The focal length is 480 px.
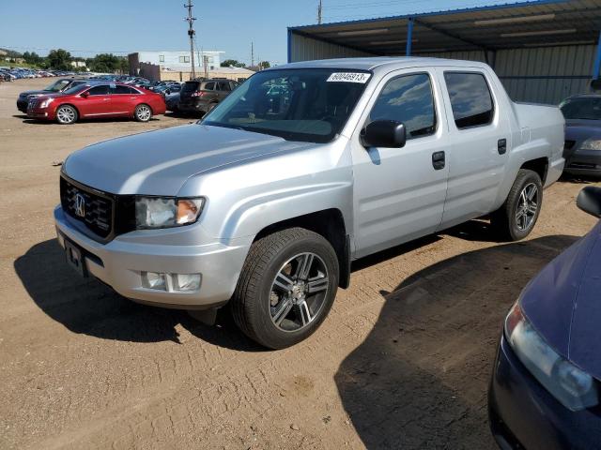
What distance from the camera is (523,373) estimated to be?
182 cm

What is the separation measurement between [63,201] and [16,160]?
299 inches

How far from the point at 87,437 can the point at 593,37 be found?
2351cm

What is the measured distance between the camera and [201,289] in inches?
104

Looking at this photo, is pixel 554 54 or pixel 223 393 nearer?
pixel 223 393

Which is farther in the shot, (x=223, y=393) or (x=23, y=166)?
(x=23, y=166)

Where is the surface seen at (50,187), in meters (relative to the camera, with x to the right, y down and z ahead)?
(-3.84, -0.57, 7.41)

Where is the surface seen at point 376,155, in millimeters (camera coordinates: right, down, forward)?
(529, -490, 3381)

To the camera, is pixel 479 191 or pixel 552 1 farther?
pixel 552 1

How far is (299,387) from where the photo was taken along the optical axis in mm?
2803

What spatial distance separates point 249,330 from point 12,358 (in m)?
1.52

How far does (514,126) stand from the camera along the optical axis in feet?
15.5

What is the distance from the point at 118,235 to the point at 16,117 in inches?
794

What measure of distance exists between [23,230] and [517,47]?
79.7ft

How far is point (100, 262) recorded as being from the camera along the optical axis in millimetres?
2795

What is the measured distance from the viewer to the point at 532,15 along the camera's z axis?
16328 mm

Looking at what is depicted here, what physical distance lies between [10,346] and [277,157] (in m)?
2.15

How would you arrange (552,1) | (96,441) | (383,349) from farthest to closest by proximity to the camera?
(552,1), (383,349), (96,441)

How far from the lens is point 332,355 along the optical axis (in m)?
3.11

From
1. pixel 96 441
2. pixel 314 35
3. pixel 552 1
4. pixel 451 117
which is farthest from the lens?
pixel 314 35

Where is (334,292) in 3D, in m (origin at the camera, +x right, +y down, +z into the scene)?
(0.23, 0.46, 3.31)

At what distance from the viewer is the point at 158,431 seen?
2459 mm

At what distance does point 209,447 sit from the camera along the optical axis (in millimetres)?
2348
